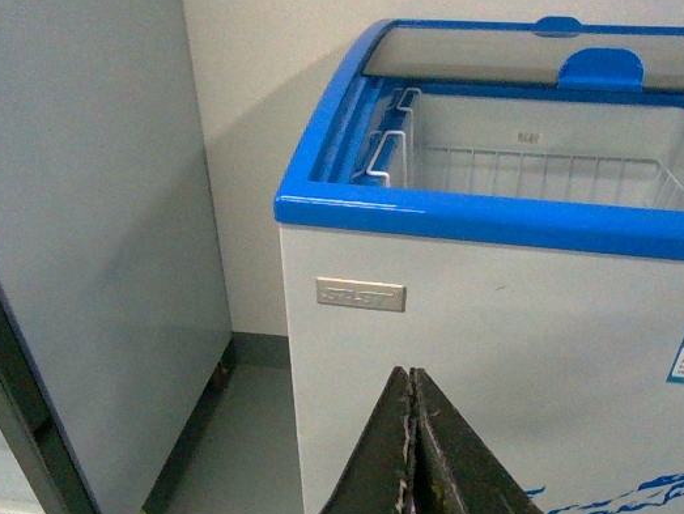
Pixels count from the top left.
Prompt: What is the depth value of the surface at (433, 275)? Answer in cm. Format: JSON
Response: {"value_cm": 38.9}

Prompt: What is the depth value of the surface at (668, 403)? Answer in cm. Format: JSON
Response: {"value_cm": 40.0}

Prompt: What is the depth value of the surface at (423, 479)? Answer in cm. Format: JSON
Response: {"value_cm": 8.0}

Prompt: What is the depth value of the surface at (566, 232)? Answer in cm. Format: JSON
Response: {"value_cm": 34.7}

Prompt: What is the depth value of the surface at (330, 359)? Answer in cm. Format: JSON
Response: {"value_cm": 45.3}

